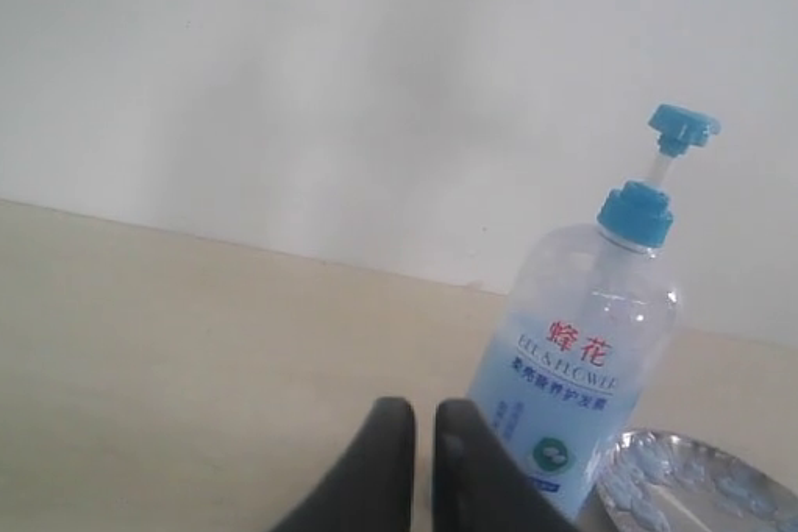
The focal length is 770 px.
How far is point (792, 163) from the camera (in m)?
0.749
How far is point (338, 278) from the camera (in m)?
0.674
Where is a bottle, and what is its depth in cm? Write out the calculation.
Pixel: (581, 381)
Edge pixels: (526, 261), (670, 332)
Span in the image = sqrt((670 - 526)**2 + (332 - 261)**2) = 161 px
Real span ~ 8.0 cm
Distance = focal length * real span / span in the image = 770 * 8.0 / 161 = 38.3 cm
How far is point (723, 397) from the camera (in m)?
0.714
